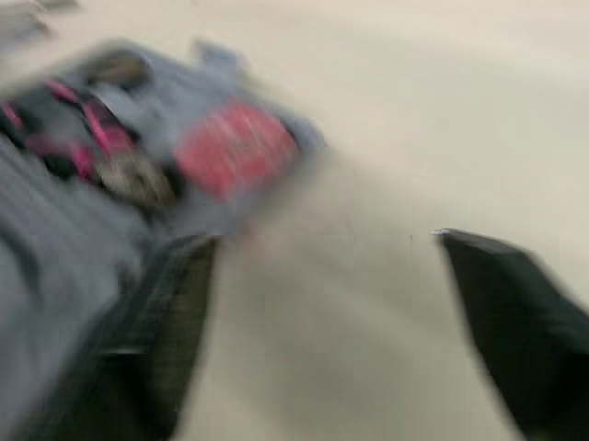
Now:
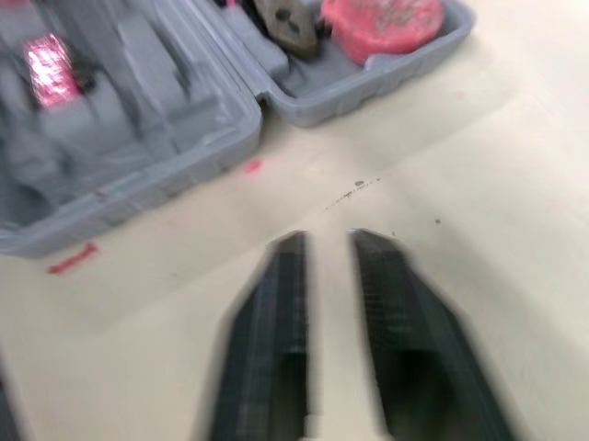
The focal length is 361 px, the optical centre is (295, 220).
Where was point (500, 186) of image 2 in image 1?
[371, 270]
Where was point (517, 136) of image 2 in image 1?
[378, 209]
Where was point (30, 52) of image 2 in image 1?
out of view
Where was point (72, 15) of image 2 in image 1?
out of view
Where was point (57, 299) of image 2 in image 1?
out of view
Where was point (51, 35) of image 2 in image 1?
out of view
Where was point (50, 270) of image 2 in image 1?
out of view
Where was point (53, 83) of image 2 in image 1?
out of view
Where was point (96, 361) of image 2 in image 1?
out of view
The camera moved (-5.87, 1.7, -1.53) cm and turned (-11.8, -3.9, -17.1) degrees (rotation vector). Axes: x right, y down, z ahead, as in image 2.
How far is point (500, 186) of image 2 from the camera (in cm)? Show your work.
Same point in image 1: (371, 270)
Lens distortion: small
Without the rotation = (371, 270) rotated by (11.8, 3.9, 17.1) degrees = (388, 220)
Parallax in x = 388 - 500 = -112 px
Pixels from centre = 388 - 295 = 93 px
Depth = (focal length * move right - pixels from centre * move ahead) / parallax = (361 * (-5.87) - 93 * (-1.53)) / (-112) = (-2119.07 - (-142.29)) / (-112) = -1976.78 / (-112) = 17.6 cm
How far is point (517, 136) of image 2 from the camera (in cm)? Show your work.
Same point in image 1: (378, 209)
Lens distortion: small
Without the rotation = (378, 209) rotated by (11.8, 3.9, 17.1) degrees = (417, 163)
Parallax in x = 417 - 517 = -100 px
Pixels from centre = 417 - 295 = 122 px
Depth = (focal length * move right - pixels from centre * move ahead) / parallax = (361 * (-5.87) - 122 * (-1.53)) / (-100) = (-2119.07 - (-186.66)) / (-100) = -1932.41 / (-100) = 19.3 cm
